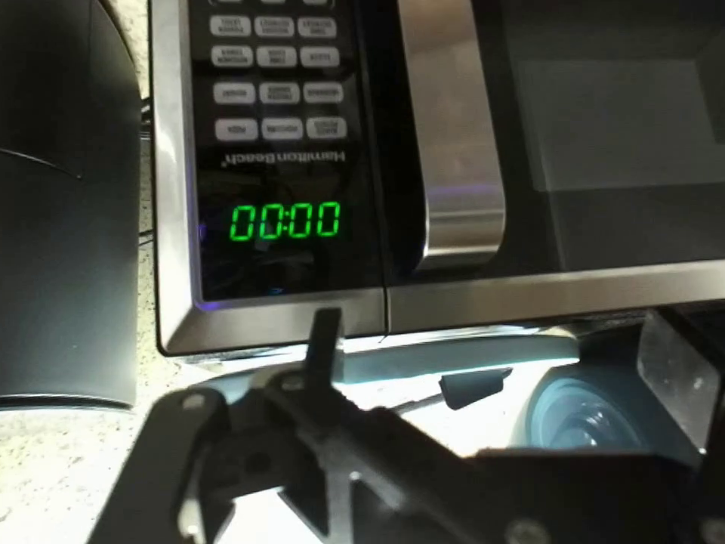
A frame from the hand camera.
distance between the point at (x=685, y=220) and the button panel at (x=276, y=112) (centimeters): 19.5
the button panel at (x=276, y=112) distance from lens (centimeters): 23.8
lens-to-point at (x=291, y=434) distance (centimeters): 11.0
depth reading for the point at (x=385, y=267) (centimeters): 22.8
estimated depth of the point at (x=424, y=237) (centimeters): 20.7
